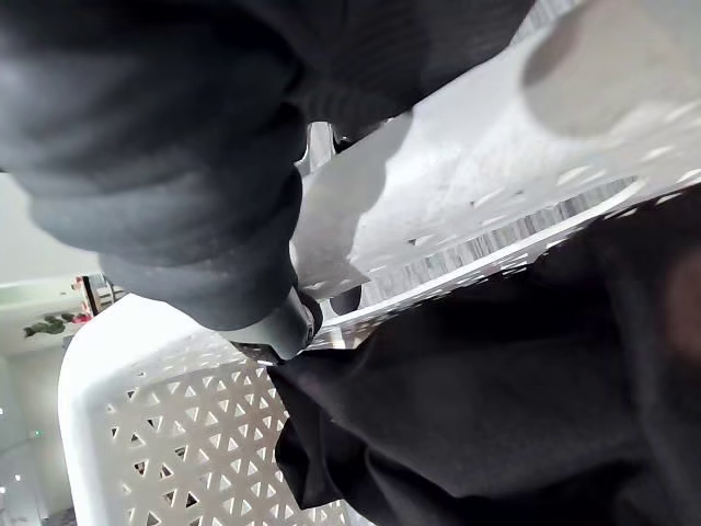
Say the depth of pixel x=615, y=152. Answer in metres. roughly 0.077 metres
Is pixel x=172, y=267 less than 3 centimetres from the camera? no
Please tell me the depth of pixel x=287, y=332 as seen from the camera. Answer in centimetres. roughly 8.8 centimetres
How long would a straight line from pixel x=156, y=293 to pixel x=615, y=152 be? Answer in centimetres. roughly 10.5 centimetres
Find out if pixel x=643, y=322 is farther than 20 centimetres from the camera no
